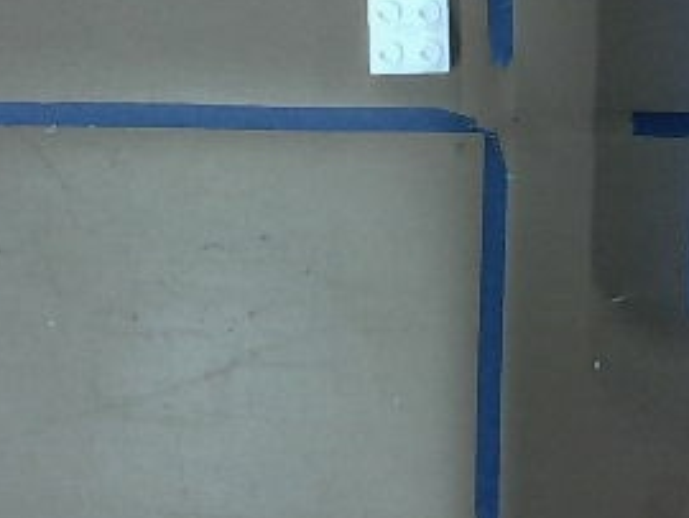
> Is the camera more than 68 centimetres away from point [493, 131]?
no
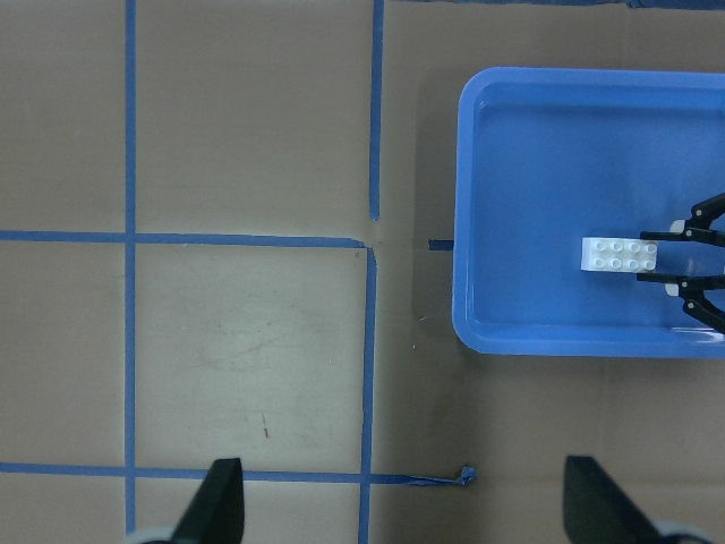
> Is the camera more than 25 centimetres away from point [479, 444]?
yes
